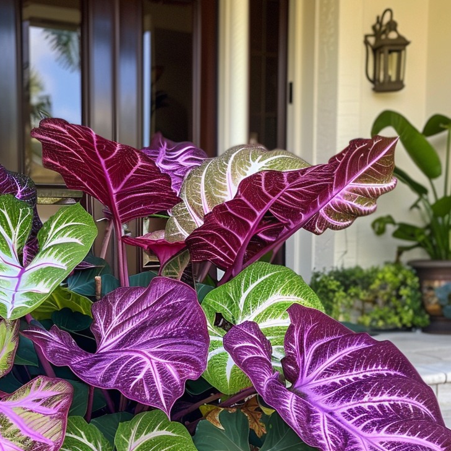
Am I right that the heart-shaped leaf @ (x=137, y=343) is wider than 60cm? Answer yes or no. no
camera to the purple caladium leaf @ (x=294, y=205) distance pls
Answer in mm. 2196mm
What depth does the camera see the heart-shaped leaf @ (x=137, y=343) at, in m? 1.969m
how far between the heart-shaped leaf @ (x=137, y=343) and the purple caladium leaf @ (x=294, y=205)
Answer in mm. 510mm
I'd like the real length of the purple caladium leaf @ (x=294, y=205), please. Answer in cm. 50.2cm
